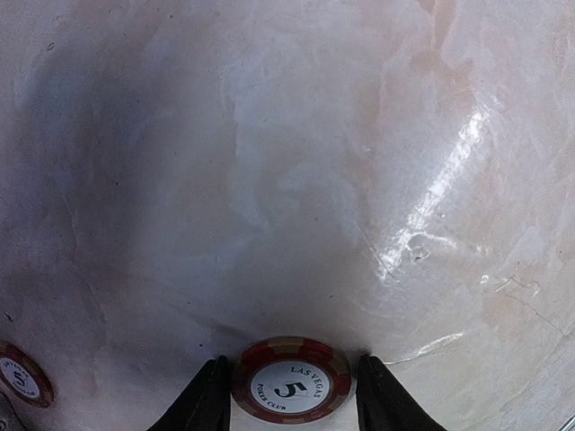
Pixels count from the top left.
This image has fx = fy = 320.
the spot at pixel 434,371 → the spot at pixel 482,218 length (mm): 57
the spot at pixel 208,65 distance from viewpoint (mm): 73
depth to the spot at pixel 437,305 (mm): 89
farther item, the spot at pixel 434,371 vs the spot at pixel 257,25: spot at pixel 434,371
